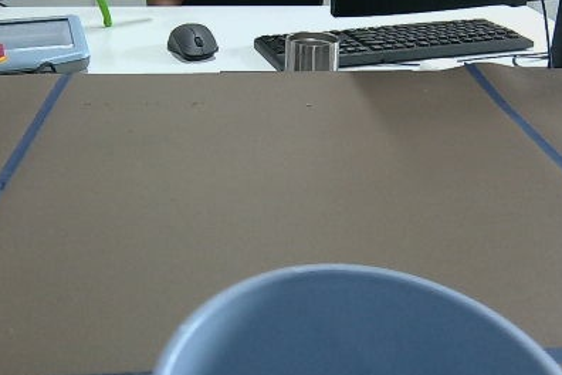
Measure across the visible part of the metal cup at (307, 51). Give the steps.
Real span ~ 5.5 cm
Opposite edges: (285, 51), (338, 51)
Span in pixels = 338 - 285 = 53 px
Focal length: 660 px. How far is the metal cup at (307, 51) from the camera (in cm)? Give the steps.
Depth = focal length * real span / span in pixels = 660 * 5.5 / 53 = 68.5 cm
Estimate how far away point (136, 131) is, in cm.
51.8
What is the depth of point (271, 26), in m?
1.175
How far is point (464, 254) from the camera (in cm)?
37.6
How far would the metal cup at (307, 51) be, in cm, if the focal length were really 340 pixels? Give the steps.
Depth = focal length * real span / span in pixels = 340 * 5.5 / 53 = 35.3 cm
